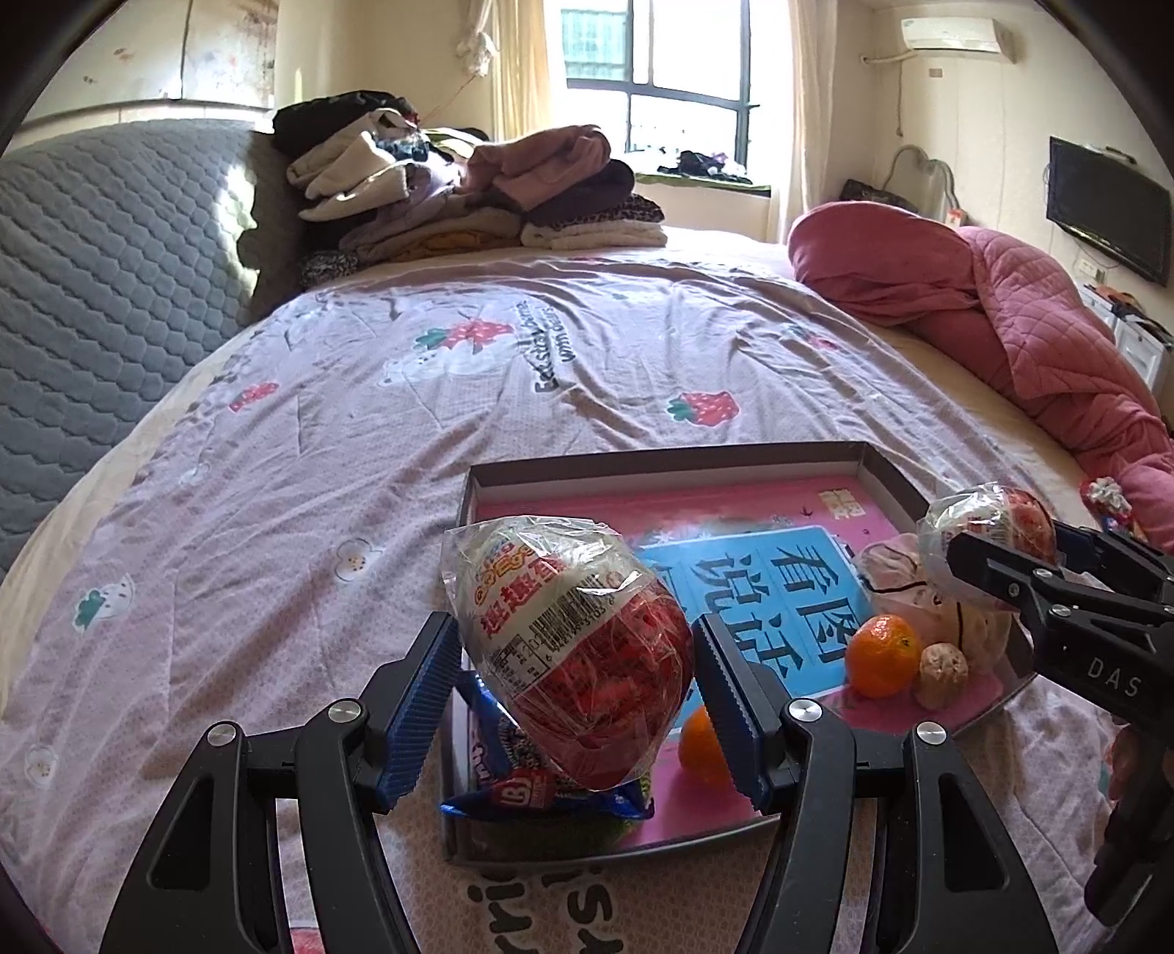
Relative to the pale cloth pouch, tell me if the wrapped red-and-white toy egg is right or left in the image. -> left
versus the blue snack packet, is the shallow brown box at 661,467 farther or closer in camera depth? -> farther
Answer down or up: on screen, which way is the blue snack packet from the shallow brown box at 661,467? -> down
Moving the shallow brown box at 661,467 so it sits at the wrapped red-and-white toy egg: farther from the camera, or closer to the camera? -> closer
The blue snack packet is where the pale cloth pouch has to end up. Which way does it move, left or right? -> left
